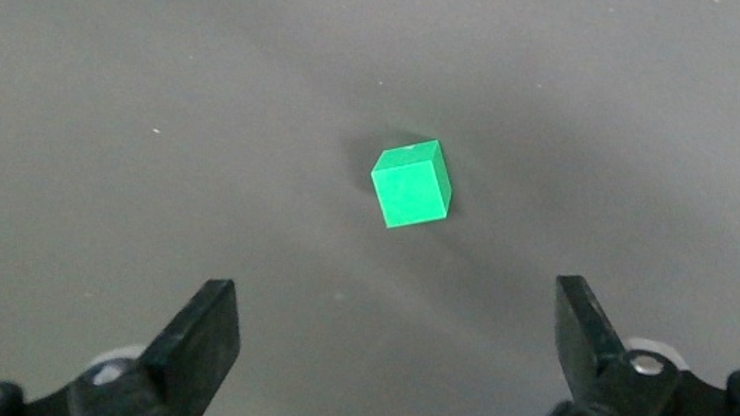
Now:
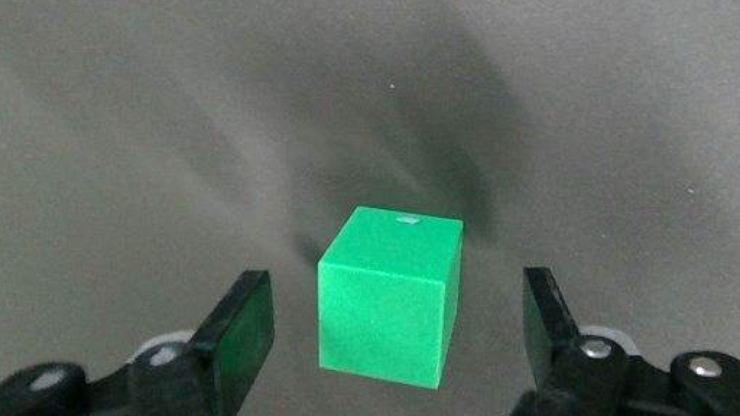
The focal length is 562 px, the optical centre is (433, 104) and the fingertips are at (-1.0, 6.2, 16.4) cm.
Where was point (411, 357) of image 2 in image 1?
[425, 197]
